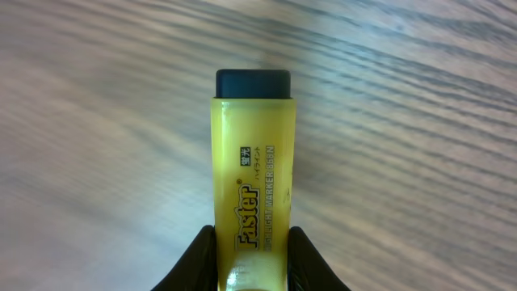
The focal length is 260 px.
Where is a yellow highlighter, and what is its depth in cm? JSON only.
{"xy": [254, 104], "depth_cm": 7.4}
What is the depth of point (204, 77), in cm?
14.4
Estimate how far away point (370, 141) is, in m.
0.146
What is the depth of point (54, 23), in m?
0.143
